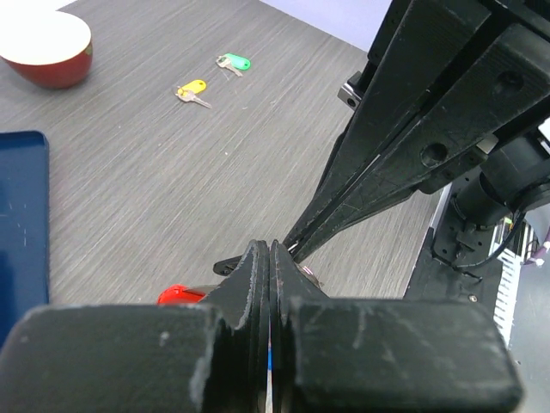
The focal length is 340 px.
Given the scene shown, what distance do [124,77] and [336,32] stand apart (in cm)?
41.8

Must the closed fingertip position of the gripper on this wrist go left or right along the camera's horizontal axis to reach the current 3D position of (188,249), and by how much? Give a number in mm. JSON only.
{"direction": "left", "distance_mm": 97}

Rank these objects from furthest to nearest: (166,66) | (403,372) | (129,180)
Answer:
(166,66)
(129,180)
(403,372)

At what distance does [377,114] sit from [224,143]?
0.368m

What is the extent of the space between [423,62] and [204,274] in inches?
12.54

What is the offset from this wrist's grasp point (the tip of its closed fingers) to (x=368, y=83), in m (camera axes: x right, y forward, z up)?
(0.052, 0.027, 0.084)

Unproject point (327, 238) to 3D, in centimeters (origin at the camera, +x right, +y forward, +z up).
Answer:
(2.5, 16.0, -1.4)

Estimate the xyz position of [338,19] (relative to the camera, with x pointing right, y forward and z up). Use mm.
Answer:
(123, 659, 371)

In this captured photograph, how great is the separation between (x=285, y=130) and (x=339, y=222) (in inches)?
14.83

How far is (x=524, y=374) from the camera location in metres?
0.370

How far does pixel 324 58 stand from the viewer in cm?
61.6

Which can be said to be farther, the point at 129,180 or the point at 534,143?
the point at 129,180

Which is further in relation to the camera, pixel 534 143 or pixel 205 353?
pixel 534 143

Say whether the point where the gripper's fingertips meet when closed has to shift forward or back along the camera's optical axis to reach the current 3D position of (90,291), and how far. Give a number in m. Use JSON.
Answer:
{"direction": "forward", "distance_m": 0.199}

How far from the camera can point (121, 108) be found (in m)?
0.481

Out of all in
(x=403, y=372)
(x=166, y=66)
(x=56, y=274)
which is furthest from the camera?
(x=166, y=66)

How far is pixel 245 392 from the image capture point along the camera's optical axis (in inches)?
2.56

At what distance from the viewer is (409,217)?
460 millimetres

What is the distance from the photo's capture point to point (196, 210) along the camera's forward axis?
415 millimetres

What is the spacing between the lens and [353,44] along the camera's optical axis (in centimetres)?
66.7

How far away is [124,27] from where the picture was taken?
575 millimetres

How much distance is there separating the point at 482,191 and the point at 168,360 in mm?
471

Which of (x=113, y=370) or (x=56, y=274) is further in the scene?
(x=56, y=274)

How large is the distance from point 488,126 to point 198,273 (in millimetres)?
323

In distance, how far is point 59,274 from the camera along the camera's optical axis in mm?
352

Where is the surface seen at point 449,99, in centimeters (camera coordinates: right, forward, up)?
(5.9, 11.3, 3.7)

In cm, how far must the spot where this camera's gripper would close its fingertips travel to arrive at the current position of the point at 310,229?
2.4
